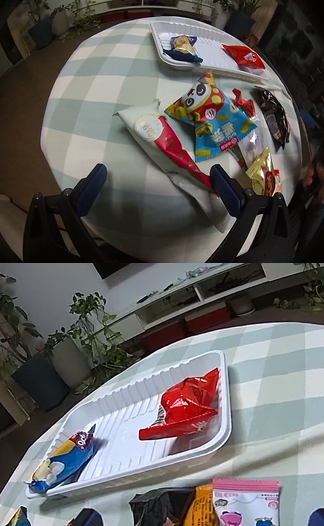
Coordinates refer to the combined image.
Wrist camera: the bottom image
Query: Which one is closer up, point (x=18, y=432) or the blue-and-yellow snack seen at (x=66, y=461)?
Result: the blue-and-yellow snack seen at (x=66, y=461)
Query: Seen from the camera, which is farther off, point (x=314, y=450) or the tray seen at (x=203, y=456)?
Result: the tray seen at (x=203, y=456)
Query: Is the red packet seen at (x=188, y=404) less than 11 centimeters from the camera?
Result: no
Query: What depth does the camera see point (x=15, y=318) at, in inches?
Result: 92 inches
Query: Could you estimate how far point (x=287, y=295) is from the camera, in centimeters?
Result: 188 centimeters
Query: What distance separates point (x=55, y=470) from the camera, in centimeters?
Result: 32 centimeters
